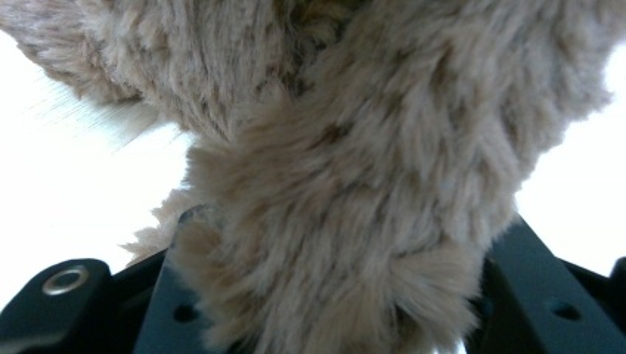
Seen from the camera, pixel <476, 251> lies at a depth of 0.06 m.
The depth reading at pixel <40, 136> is 0.14 m.
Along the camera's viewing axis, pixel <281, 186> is 0.06 m out.
